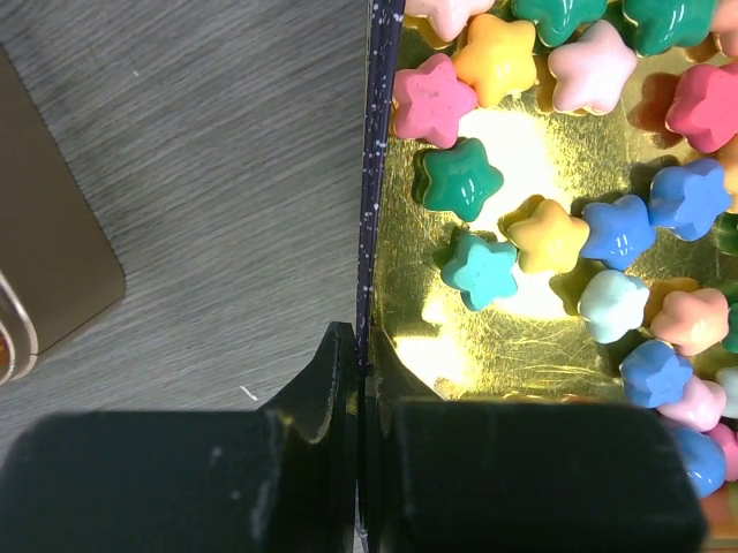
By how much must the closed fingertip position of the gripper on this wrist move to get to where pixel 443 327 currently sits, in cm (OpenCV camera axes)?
(3.0, -0.1, 1.4)

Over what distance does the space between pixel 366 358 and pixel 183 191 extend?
4.80 inches

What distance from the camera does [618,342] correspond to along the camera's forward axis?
0.532 feet

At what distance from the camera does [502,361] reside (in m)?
0.168

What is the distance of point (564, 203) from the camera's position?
0.143 m

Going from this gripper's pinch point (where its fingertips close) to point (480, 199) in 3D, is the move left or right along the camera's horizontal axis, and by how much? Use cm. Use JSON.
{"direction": "right", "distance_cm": 3.6}

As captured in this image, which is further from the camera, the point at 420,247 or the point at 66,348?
the point at 66,348

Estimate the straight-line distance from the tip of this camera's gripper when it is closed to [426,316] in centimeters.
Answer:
2.6

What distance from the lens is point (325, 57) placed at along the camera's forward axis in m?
0.160

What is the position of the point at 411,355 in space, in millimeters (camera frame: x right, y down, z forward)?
(15, 28, 168)

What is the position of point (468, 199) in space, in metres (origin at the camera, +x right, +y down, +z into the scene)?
(0.029, -0.023, 0.133)

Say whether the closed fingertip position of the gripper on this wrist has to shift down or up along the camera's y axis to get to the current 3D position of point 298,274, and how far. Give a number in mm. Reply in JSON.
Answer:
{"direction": "up", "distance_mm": 20}

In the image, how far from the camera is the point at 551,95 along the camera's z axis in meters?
0.131

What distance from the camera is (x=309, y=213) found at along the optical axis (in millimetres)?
184

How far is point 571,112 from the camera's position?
132mm

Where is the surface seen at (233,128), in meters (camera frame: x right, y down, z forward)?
(-0.053, -0.058, 0.174)

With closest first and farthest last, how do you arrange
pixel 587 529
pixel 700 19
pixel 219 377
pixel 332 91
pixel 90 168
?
pixel 587 529 → pixel 700 19 → pixel 332 91 → pixel 90 168 → pixel 219 377

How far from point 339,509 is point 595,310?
11.7 centimetres

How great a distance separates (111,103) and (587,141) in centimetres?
17.3

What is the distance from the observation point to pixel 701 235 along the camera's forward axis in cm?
13.5

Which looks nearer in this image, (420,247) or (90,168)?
(420,247)

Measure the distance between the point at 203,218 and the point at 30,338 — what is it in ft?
0.246

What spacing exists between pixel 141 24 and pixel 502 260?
0.503 ft

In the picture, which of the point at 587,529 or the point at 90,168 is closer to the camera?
the point at 587,529

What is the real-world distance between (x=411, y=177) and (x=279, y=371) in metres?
0.120

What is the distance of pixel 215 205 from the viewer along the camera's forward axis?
187 mm

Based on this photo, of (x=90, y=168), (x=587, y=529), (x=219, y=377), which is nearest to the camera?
(x=587, y=529)
